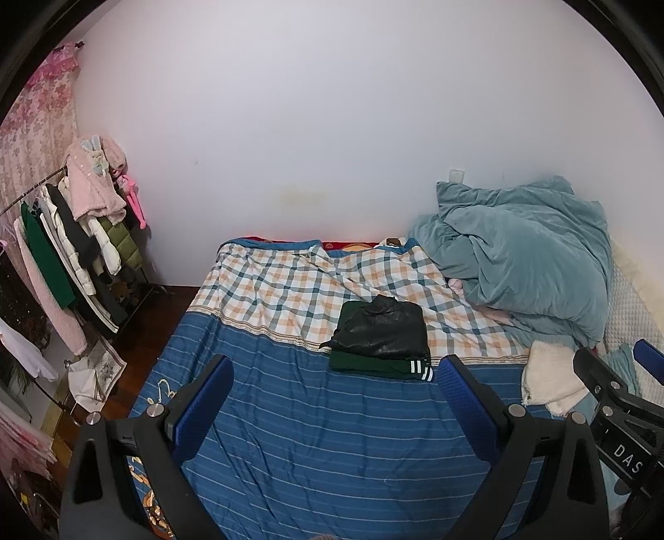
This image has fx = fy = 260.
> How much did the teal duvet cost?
I can't tell the duvet's price from a photo.
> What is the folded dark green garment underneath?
It is under the folded black leather-look garment.
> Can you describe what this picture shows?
A two-fingered gripper is held over a bed with blue and checked covers, folded clothes and a bunched-up teal duvet, with a rack of clothes to the left against a pale wall.
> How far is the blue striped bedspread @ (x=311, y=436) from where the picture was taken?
approximately 24.8in
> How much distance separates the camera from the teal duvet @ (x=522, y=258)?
approximately 28.3in
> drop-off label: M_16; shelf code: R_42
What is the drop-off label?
The drop-off label is M_16.
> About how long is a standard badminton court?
A standard badminton court is about 13.4 metres long.
